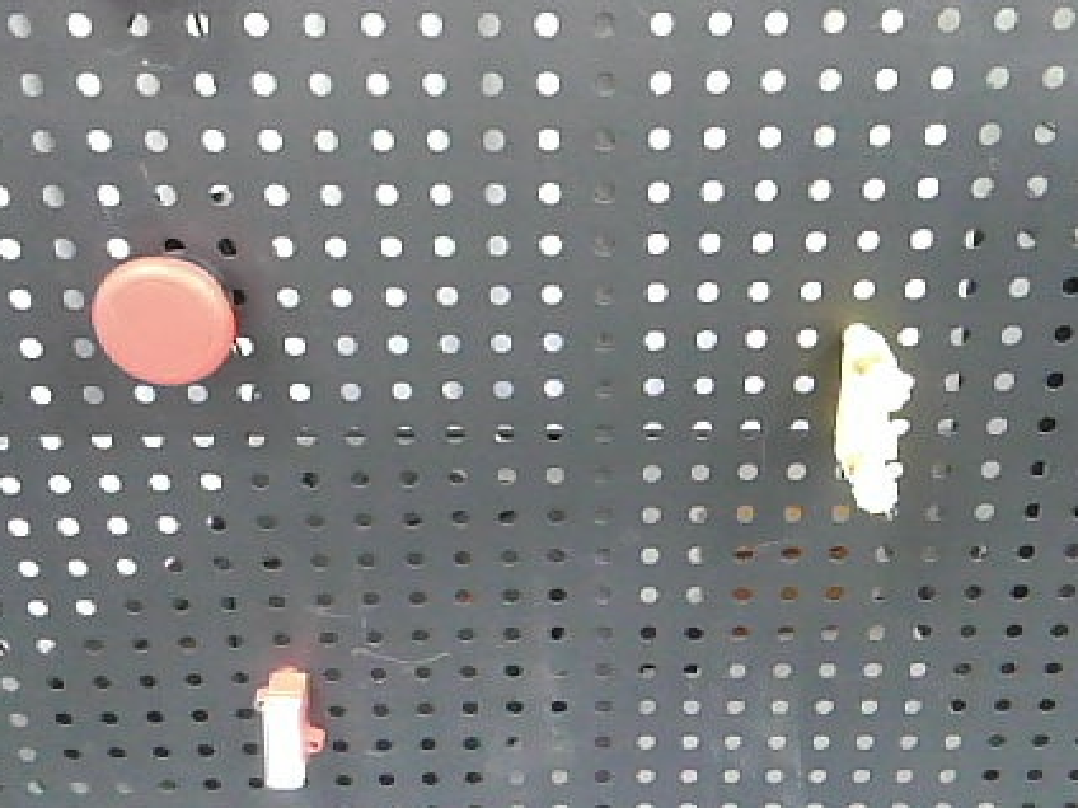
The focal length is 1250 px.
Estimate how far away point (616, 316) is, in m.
0.38
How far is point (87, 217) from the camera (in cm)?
36.6
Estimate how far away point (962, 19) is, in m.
0.35
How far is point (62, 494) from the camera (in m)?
0.41
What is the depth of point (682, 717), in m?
0.45
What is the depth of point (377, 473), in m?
0.40
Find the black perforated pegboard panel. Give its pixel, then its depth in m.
(550, 194), 0.365 m
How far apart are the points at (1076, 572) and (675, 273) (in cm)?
17.7
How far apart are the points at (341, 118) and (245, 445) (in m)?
0.11
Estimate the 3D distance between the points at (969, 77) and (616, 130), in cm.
10.1
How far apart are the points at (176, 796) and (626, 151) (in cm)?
28.9
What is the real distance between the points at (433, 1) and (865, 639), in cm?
25.2
